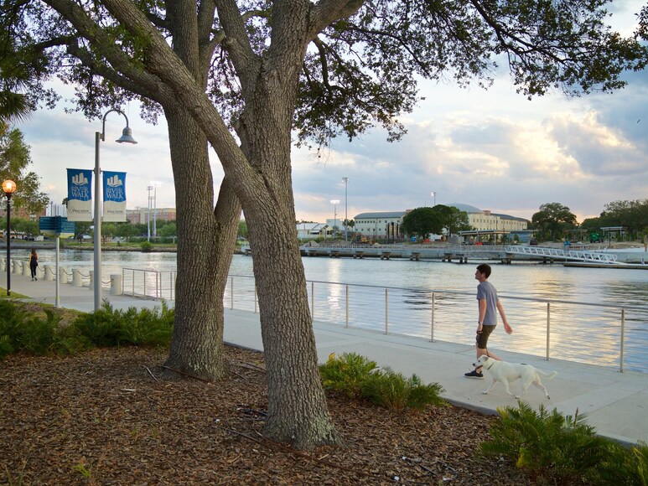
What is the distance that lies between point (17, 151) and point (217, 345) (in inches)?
1203

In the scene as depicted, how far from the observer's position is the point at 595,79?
8.05 m

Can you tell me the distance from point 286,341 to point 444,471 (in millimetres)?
1593

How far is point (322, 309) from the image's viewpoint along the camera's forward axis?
21204mm

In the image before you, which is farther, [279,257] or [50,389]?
[50,389]

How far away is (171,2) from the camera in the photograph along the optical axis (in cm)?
777

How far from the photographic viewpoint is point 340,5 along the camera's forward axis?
505 centimetres

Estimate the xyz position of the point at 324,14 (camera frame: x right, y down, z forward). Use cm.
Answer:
(1, -209, 502)

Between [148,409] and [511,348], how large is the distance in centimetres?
917

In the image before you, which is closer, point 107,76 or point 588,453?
point 588,453

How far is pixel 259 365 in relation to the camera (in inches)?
307

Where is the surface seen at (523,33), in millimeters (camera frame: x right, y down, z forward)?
(3078, -3238, 8459)

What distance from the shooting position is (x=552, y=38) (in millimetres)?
8198

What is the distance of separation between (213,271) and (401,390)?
8.68ft

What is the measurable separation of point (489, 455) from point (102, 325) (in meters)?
6.72

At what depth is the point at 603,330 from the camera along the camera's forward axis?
16662mm

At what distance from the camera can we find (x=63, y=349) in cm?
821

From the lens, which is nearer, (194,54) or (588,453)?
(588,453)

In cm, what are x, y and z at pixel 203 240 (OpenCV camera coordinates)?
(-145, -2, 664)

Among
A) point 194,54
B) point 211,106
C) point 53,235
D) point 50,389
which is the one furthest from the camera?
point 53,235

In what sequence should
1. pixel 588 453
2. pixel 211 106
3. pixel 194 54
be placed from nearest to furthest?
pixel 588 453 < pixel 211 106 < pixel 194 54

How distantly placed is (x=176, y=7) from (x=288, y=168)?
3.98 meters

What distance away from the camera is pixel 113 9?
16.3ft
